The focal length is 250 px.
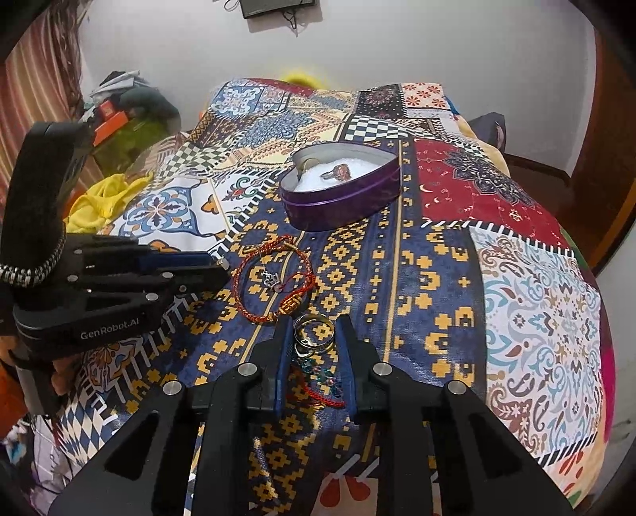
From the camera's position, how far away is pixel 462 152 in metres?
0.232

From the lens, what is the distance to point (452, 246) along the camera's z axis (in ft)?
0.443

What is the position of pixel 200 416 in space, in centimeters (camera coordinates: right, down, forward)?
(-3.6, 5.0, 6.2)

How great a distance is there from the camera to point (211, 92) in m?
0.592

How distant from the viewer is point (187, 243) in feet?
0.646

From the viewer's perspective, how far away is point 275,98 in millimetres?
533

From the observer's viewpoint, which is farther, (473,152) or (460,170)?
(473,152)

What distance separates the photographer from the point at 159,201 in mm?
225

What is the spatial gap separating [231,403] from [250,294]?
9.8 cm

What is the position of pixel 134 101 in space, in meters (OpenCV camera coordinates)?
(-1.134, -1.044, 1.018)

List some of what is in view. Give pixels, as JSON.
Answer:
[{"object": "beaded red bracelet", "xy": [318, 381]}, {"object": "silver ring", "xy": [312, 329]}]

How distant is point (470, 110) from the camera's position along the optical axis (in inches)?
39.95

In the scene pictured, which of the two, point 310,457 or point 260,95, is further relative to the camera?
point 260,95

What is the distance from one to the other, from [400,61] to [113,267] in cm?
147.3

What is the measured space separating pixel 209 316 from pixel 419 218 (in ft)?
0.536

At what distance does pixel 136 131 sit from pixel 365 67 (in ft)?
4.781

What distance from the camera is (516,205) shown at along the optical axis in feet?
0.519

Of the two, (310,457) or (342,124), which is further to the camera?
(342,124)
